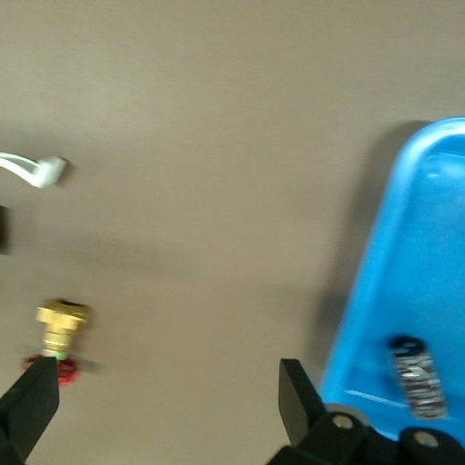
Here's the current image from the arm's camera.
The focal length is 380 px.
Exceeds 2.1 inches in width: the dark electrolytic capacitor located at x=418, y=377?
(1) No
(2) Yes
(1) No
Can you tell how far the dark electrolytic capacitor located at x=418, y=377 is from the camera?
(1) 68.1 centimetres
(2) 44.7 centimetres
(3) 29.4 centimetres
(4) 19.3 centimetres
(3) 29.4 centimetres
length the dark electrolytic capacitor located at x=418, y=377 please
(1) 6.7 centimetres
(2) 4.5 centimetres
(1) 6.7 centimetres
